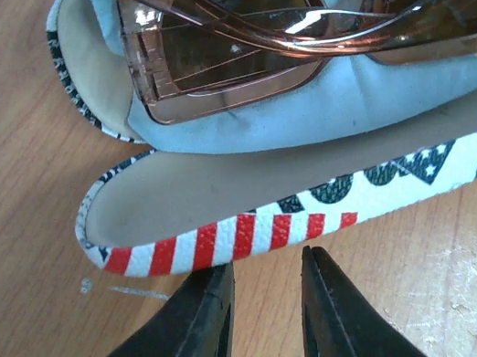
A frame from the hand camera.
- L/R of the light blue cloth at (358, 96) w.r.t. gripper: right
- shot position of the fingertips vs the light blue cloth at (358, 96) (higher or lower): lower
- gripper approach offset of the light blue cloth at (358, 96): 4.3 cm
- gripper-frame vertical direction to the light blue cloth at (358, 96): up
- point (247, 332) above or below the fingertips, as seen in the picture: below
